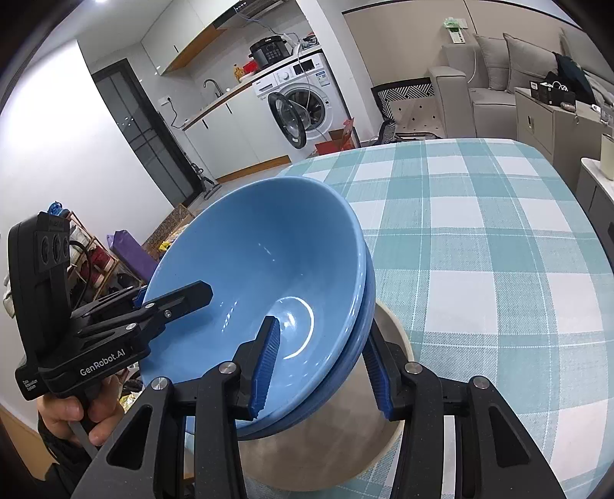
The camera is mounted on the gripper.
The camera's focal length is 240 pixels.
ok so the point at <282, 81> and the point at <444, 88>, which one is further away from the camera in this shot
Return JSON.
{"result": "point at <282, 81>"}

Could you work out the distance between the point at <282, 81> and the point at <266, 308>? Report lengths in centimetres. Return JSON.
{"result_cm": 177.8}

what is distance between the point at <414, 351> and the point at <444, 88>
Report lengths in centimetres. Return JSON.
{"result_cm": 136.7}

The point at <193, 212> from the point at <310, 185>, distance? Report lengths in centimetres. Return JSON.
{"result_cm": 264.8}

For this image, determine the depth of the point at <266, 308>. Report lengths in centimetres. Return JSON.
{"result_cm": 19.6}

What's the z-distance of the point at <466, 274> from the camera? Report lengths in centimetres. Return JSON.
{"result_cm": 22.5}

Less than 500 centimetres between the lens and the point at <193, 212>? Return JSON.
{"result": true}

